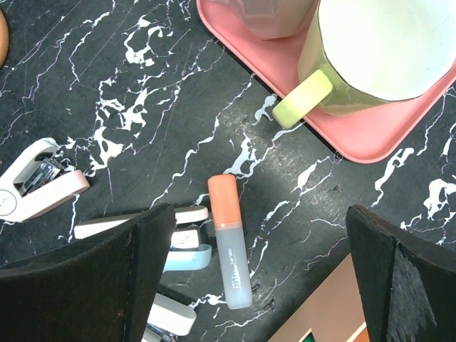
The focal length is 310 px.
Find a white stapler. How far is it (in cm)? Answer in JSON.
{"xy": [29, 190], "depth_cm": 24.1}
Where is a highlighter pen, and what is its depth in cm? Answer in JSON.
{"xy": [222, 182], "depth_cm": 25.9}
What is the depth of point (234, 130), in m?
0.276
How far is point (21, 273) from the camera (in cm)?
6.3
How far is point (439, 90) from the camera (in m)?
0.279
